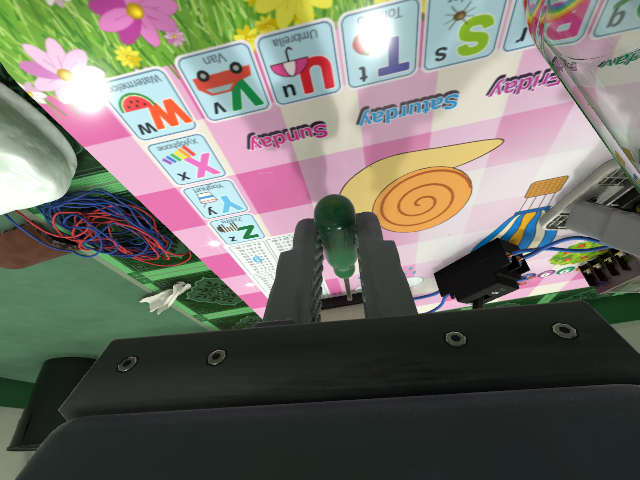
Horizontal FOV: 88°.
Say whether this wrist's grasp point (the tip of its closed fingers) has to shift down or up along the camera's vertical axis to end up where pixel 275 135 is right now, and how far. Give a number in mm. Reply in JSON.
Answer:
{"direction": "up", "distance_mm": 49}

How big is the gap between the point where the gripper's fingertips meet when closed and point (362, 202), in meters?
0.07

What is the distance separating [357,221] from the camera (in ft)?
0.49

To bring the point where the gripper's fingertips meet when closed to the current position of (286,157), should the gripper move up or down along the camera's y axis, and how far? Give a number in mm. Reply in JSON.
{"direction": "up", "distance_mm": 41}

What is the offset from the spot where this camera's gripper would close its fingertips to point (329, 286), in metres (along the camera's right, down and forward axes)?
(0.000, 0.049, 0.163)

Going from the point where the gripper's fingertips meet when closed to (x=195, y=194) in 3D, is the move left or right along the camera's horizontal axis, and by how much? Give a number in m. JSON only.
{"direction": "left", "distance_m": 0.083}

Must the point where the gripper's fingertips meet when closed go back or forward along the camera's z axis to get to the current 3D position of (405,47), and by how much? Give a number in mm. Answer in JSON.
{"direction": "back", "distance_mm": 26}

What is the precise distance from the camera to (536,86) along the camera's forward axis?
0.526ft

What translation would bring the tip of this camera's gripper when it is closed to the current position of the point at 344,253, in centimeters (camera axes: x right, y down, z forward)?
(0.3, 1.0, -0.2)

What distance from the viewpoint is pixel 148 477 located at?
5.2 centimetres

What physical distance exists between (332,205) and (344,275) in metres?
0.07

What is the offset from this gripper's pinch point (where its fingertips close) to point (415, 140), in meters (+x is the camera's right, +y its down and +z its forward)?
(0.043, -0.051, 0.017)

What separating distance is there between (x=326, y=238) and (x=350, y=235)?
0.036ft

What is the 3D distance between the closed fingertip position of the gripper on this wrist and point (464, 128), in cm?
8.9

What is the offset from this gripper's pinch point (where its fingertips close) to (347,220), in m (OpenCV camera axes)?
(0.002, -0.005, -0.026)

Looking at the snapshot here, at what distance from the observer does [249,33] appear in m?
0.13

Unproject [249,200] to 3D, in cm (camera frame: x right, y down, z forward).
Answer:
(-4.4, -2.5, 20.8)

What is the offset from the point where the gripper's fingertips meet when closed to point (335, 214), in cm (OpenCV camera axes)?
(-0.3, -0.7, -2.6)

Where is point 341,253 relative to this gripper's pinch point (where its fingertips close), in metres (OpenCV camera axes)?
(0.001, 0.010, -0.002)
